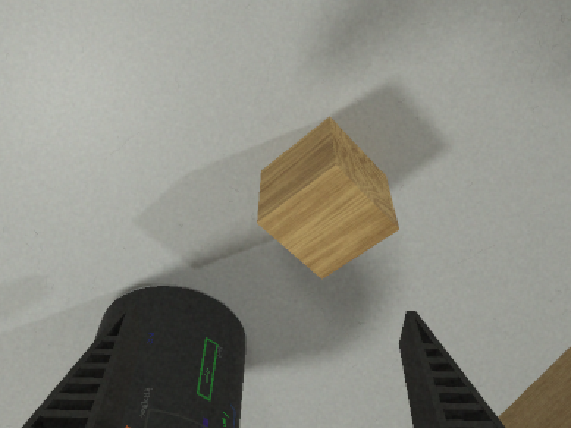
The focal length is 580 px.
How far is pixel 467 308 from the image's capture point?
283 millimetres

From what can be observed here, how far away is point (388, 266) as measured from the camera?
26.7cm

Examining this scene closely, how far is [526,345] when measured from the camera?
0.977 feet

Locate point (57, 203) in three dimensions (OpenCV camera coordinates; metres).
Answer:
(-0.099, -0.005, 0.248)

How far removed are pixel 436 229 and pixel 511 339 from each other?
85 millimetres

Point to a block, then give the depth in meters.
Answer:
(326,200), 0.202 meters

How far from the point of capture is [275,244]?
0.854ft

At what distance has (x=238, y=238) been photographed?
0.259 m

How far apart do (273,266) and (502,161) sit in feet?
0.355

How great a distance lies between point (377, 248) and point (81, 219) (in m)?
0.133

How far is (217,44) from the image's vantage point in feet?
0.681

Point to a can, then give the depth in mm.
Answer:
[178, 396], 222 mm

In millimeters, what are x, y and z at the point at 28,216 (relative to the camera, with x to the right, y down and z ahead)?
(-114, 1, 252)

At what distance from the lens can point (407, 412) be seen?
0.332 m

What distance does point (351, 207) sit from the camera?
0.204 meters
